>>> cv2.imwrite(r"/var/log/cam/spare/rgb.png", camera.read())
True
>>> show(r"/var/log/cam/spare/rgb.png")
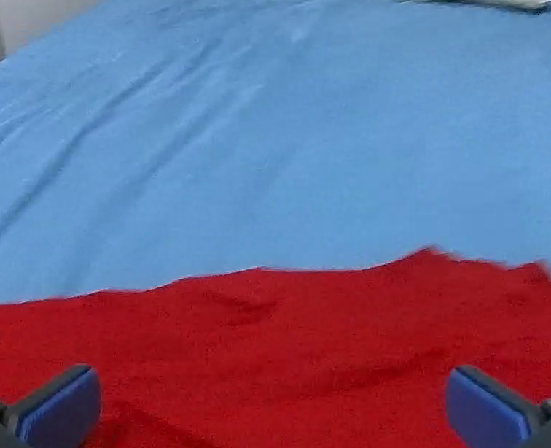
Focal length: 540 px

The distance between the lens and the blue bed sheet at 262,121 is 608 millimetres.
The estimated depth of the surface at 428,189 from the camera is 493 millimetres.
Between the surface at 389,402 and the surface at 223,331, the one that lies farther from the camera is the surface at 223,331.
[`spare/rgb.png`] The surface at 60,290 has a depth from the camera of 398 millimetres.
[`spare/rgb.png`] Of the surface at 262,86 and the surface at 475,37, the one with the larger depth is the surface at 475,37.
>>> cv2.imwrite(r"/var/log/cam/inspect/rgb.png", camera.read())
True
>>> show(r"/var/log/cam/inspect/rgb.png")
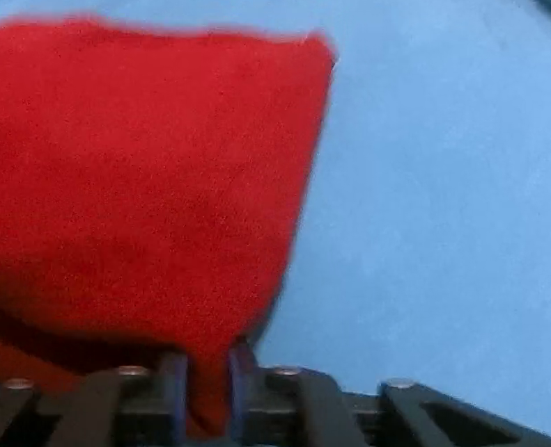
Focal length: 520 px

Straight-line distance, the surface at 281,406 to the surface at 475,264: 146 millimetres.
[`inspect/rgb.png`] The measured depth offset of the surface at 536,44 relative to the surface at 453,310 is 309 millimetres.
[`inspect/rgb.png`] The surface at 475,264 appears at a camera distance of 211 millimetres.
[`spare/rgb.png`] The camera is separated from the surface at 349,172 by 518 millimetres.
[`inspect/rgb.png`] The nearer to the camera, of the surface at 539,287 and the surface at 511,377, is the surface at 511,377.
